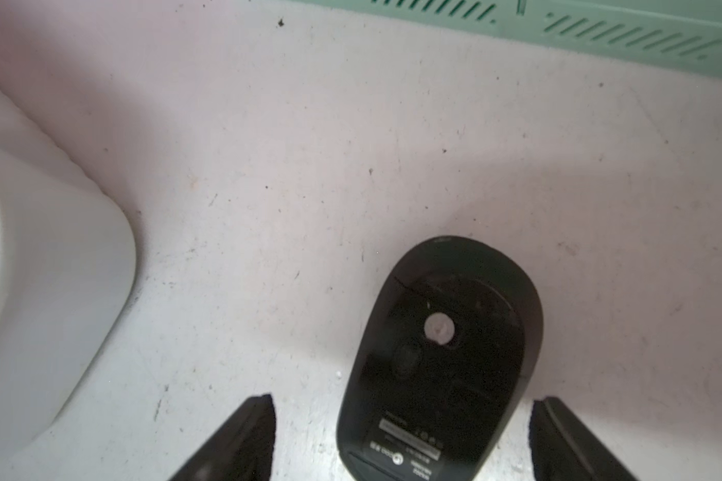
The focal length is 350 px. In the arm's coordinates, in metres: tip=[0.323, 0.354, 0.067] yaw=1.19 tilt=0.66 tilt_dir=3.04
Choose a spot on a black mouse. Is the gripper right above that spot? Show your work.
Black mouse: at (444, 364)
Spot straight below the gripper: (428, 387)
Gap right in the picture ≈ 0.005 m
Gap up in the picture ≈ 0.009 m
Picture right, in the arm's axes = (cos(yaw), sin(yaw)) = (cos(1.19), sin(1.19)) = (0.372, 0.928)
Picture up, in the arm's axes = (-sin(yaw), cos(yaw)) = (-0.928, 0.372)
Move = gap right * picture right + gap up * picture up = 0.005 * (0.372, 0.928) + 0.009 * (-0.928, 0.372) = (-0.006, 0.008) m
Target = tip + move = (0.323, 0.354) + (-0.006, 0.008) = (0.317, 0.362) m
Distance to move = sqrt((-0.006)^2 + 0.008^2) = 0.010 m
Lined up (within 0.02 m)? 0.010 < 0.02, so yes
